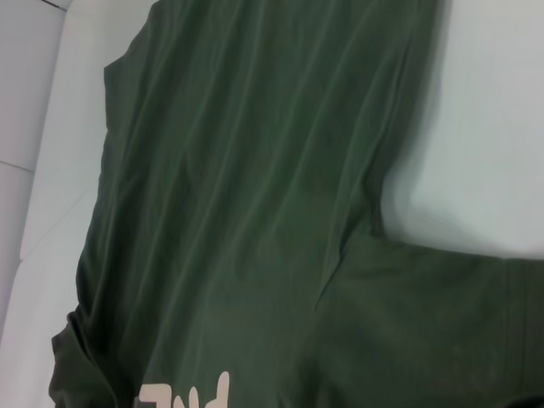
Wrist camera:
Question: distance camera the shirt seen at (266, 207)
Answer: 35.5 cm, roughly.

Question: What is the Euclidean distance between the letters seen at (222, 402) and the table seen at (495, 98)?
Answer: Around 22.7 cm, point to point.

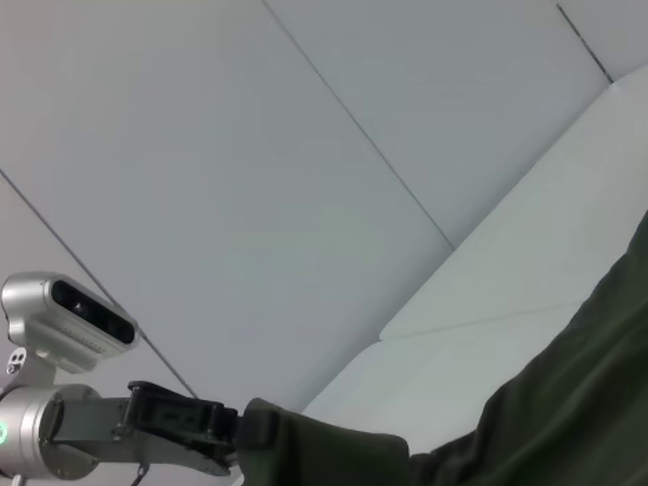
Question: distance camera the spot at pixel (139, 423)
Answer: 46.3 cm, roughly.

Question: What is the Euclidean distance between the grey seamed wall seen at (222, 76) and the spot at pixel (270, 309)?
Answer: Around 29.9 cm, point to point.

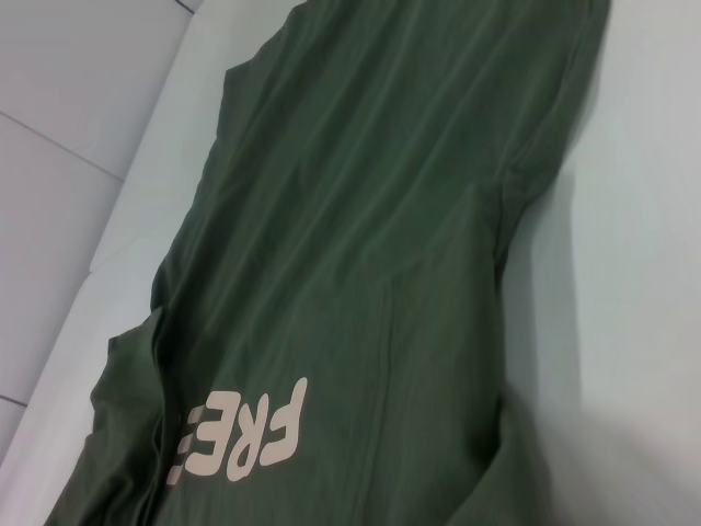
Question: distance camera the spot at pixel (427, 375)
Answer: 29.0 cm, roughly.

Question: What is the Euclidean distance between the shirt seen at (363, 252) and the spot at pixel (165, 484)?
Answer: Around 21.0 cm, point to point.

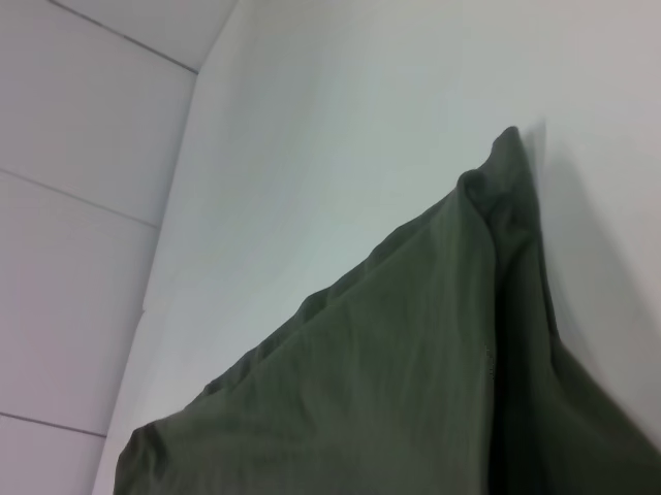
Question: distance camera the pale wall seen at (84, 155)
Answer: 118.9 cm, roughly.

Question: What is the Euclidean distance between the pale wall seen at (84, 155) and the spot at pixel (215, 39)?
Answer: Around 36.3 cm, point to point.

